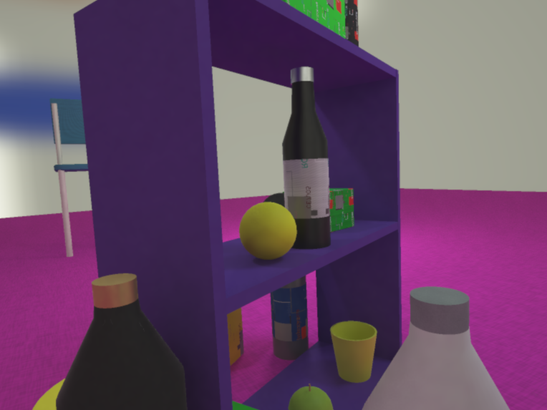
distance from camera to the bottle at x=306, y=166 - 460 millimeters
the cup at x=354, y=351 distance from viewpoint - 617 millimeters
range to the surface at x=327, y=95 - 719 millimeters
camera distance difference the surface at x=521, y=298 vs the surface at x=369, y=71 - 424 millimeters
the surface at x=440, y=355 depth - 191 millimeters
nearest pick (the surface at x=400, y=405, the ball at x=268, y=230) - The surface at x=400, y=405
